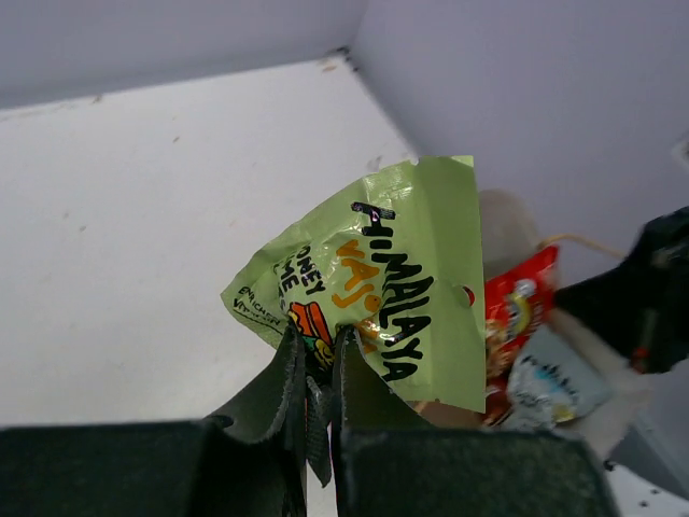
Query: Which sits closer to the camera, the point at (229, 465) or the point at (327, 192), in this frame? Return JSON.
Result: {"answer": "point at (229, 465)"}
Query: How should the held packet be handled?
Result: Grip it gently so the thin wrapper doesn't tear and the contents aren't crushed.
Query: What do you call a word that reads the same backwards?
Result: It is called a palindrome.
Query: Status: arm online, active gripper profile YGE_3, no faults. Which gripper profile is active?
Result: Profile YGE_3
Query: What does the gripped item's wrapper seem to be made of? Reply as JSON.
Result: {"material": "plastic film"}
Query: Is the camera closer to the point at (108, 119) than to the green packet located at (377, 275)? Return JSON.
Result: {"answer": false}
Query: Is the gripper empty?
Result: No, it is holding a packet.
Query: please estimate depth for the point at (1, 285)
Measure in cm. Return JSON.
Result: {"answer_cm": 45.4}
